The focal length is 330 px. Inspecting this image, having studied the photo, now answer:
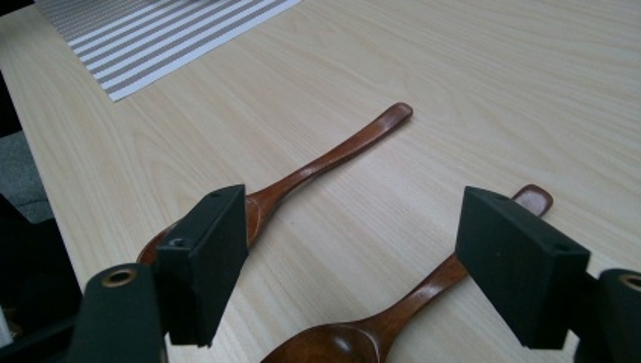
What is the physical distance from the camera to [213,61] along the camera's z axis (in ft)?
0.97

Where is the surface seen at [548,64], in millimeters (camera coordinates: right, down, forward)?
(165, -85, 236)

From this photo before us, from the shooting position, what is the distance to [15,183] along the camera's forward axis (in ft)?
3.76

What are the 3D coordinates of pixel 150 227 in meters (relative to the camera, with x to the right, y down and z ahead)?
(-0.101, 0.028, 0.195)

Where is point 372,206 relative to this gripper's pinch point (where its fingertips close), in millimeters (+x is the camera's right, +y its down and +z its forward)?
(21, 8, 72)

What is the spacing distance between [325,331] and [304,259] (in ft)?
0.14

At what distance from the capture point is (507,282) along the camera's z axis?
0.08 m

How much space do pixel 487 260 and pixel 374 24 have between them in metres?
0.27

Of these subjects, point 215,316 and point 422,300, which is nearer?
point 215,316

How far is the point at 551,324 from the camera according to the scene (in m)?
0.07

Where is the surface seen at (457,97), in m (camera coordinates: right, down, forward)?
(0.095, -0.058, 0.228)

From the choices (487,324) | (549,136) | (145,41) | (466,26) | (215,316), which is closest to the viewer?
(215,316)

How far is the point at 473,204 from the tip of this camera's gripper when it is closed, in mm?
40

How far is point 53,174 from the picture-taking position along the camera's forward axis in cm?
23.4

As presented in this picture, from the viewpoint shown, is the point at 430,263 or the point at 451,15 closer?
the point at 430,263

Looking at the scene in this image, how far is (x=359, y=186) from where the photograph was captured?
0.637 ft

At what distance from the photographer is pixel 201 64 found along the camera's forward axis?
0.968ft

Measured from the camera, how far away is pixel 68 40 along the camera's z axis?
0.36m

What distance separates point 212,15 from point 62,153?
20.2 centimetres

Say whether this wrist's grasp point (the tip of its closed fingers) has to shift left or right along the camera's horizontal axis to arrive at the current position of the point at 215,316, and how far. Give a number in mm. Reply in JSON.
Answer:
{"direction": "left", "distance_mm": 33}

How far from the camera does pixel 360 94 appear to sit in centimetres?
24.2

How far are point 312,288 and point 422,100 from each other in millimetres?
149

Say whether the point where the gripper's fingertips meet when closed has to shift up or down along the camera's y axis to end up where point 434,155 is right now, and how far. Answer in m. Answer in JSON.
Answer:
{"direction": "up", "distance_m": 0.023}

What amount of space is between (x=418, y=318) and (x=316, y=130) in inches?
5.21

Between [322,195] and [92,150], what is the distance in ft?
0.59

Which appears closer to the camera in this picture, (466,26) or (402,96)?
(402,96)

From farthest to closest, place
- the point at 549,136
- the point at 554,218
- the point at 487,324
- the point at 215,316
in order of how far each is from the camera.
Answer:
the point at 549,136, the point at 554,218, the point at 487,324, the point at 215,316
